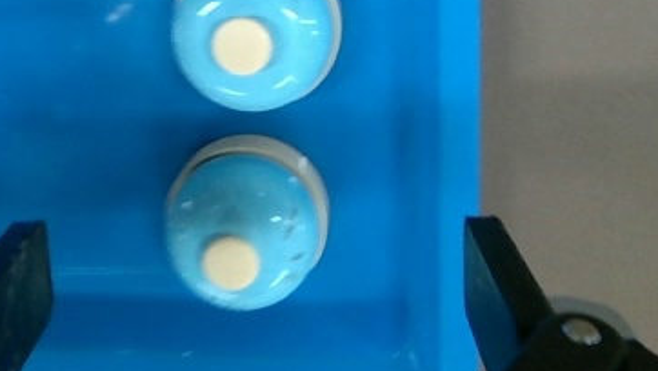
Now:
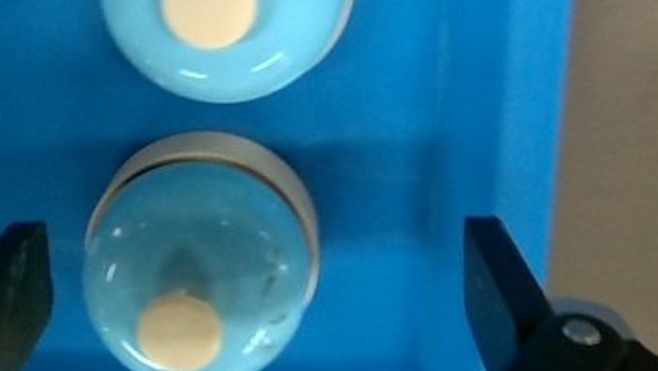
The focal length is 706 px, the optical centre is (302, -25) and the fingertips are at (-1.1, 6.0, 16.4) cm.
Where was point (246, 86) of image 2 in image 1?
[270, 99]
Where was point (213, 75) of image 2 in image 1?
[248, 93]
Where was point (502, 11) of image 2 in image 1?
[436, 44]
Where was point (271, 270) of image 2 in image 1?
[291, 223]
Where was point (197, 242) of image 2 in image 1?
[240, 207]
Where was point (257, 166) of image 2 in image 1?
[280, 156]
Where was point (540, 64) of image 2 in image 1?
[463, 81]
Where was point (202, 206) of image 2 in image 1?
[243, 184]
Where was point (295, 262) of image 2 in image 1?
[307, 220]
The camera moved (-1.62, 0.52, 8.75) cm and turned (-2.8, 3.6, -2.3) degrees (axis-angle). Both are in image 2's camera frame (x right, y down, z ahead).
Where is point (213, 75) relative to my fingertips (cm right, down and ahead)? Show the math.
In image 1: (248, 93)
Lens distortion: small
Without the rotation = (248, 93) rotated by (2.8, -3.6, 2.3) degrees = (200, 55)
Disparity in y = 55 - 75 = -20 px
Pixels from centre = 55 - (-25) = 80 px
Depth = (focal length * move down - pixels from centre * move ahead) / disparity = (706 * 0.52 - 80 * 8.75) / (-20) = (367.12 - 700) / (-20) = -332.88 / (-20) = 16.6 cm
Right of the camera = (x - centre x) * depth / focal length = (213 - 302) * 16.6 / 706 = -2.1 cm
Down from the camera = (y - centre y) * depth / focal length = (75 - (-25)) * 16.6 / 706 = 2.4 cm
From the fingertips = (right, down, depth) - fingertips = (-2.1, 2.4, 16.6) - (-1.1, 6.0, 16.4) = (-1.0, -3.6, 0.2) cm
Between the fingers? no
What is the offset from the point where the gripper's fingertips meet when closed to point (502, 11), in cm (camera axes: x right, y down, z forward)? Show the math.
In image 1: (436, 44)
Lens distortion: small
Without the rotation = (436, 44) rotated by (2.8, -3.6, 2.3) degrees = (388, 13)
Disparity in x = 388 - 502 = -114 px
Pixels from centre = 388 - 302 = 86 px
Depth = (focal length * move right - pixels from centre * move ahead) / disparity = (706 * (-1.62) - 86 * 8.75) / (-114) = (-1143.72 - 752.5) / (-114) = -1896.22 / (-114) = 16.6 cm
Right of the camera = (x - centre x) * depth / focal length = (502 - 302) * 16.6 / 706 = 4.7 cm
Down from the camera = (y - centre y) * depth / focal length = (11 - (-25)) * 16.6 / 706 = 0.8 cm
From the fingertips = (right, down, depth) - fingertips = (4.7, 0.8, 16.6) - (-1.1, 6.0, 16.4) = (5.8, -5.2, 0.2) cm
Between the fingers? no
